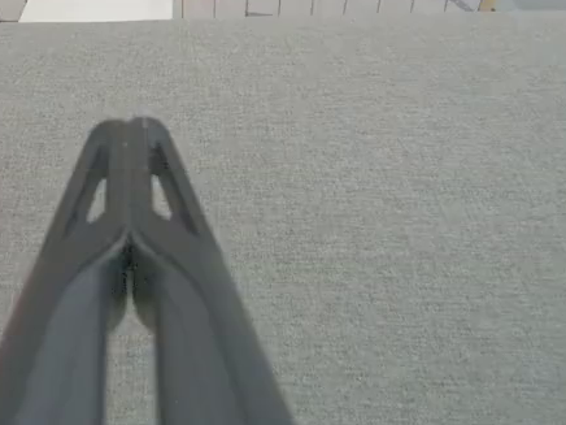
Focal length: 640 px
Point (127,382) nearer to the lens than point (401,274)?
Yes
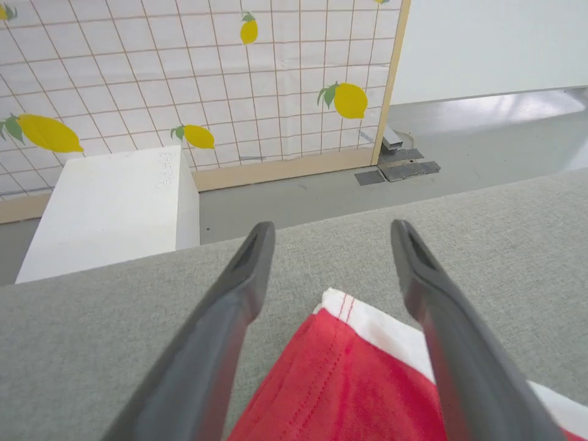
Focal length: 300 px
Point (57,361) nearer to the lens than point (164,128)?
Yes
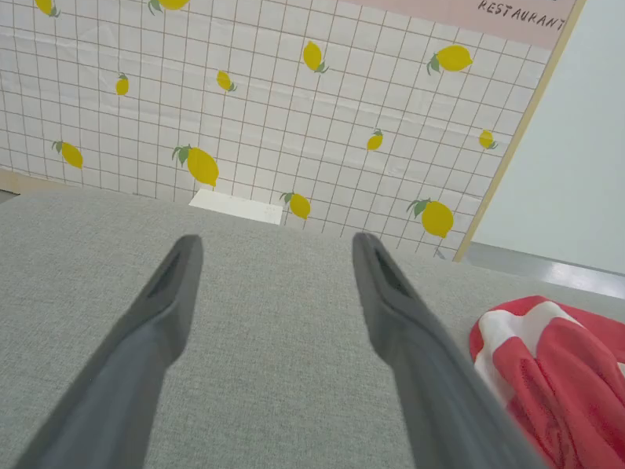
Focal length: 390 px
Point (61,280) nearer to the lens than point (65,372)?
No
